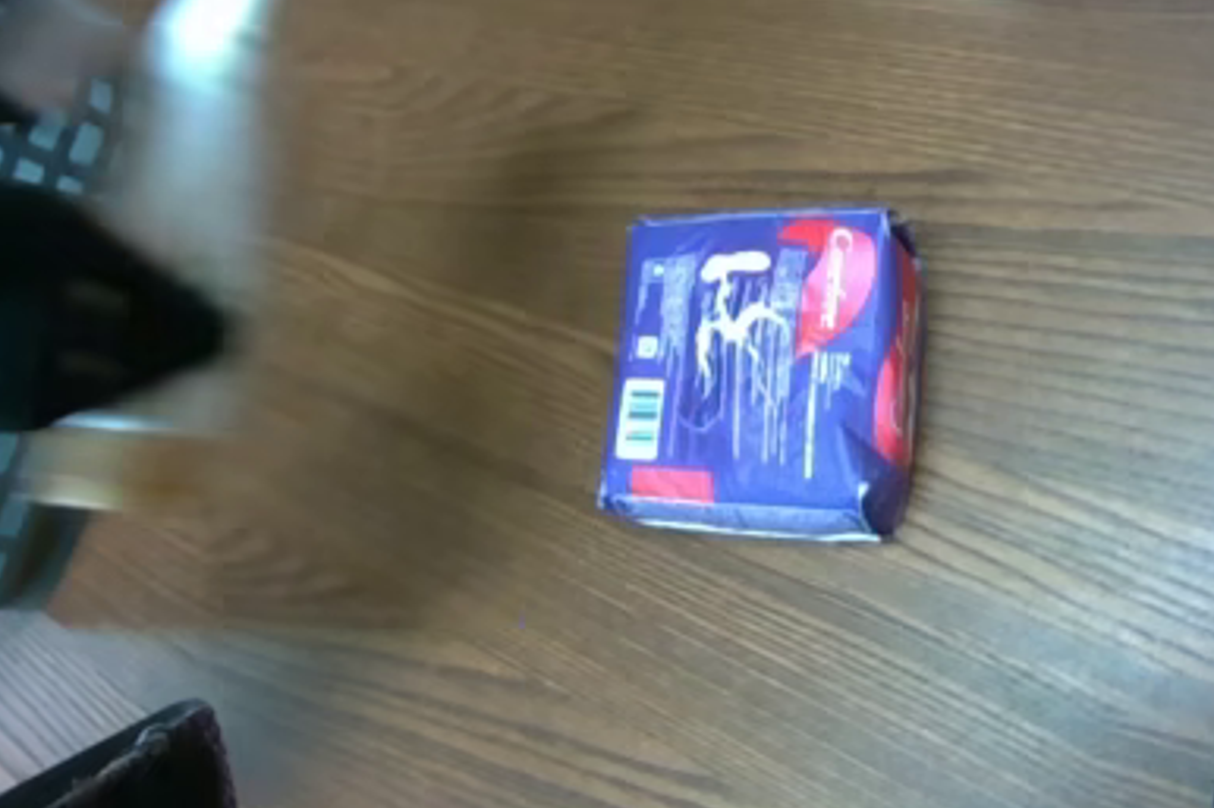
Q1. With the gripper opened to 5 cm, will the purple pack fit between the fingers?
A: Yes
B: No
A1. B

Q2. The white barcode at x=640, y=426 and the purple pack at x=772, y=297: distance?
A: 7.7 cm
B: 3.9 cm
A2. A

